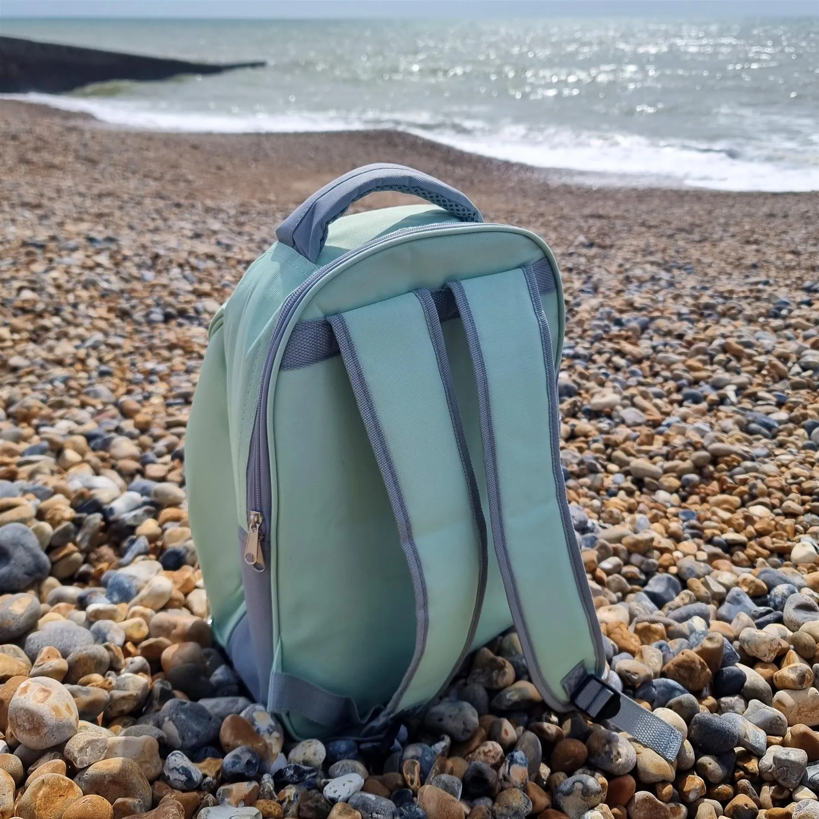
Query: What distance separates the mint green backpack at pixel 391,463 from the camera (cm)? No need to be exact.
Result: approx. 74 cm
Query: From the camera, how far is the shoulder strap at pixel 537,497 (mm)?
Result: approx. 798 mm
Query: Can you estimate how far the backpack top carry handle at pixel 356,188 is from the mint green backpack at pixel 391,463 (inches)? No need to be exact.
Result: approx. 8 in
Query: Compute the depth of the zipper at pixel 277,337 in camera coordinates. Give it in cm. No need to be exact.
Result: approx. 72 cm
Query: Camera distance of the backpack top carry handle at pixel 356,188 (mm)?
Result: approx. 783 mm
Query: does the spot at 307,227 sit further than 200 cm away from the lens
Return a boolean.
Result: false
